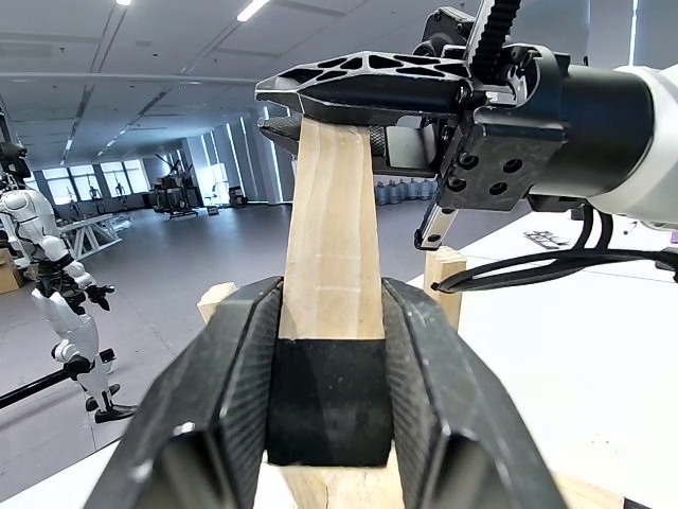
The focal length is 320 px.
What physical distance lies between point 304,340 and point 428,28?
0.17 metres

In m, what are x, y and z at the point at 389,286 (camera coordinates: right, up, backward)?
(0.013, -0.004, -0.084)

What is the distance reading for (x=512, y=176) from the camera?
0.393 feet

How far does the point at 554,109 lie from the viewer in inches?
4.29

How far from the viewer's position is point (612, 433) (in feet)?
1.11

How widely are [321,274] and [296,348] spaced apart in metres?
0.02

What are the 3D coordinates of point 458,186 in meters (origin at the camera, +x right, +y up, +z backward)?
(0.047, 0.034, -0.126)

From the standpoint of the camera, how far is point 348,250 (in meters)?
0.09

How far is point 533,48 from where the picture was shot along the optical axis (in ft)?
0.37

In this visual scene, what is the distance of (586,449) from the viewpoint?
328 mm

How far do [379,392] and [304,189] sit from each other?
66 millimetres

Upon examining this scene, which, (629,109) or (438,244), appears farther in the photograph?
(438,244)

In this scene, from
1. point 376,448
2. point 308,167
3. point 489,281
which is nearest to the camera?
point 376,448

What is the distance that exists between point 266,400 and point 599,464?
39.4cm

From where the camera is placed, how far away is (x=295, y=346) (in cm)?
7.9

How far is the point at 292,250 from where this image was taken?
9.5 centimetres

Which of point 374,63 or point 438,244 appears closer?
point 374,63

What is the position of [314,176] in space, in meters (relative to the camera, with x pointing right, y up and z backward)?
(-0.008, 0.031, -0.106)

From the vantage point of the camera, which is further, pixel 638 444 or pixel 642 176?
pixel 638 444

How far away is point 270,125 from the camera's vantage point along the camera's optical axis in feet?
0.44

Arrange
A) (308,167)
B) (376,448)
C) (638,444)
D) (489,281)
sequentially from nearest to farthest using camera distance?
(376,448)
(308,167)
(489,281)
(638,444)

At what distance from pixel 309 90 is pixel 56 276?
5.147ft
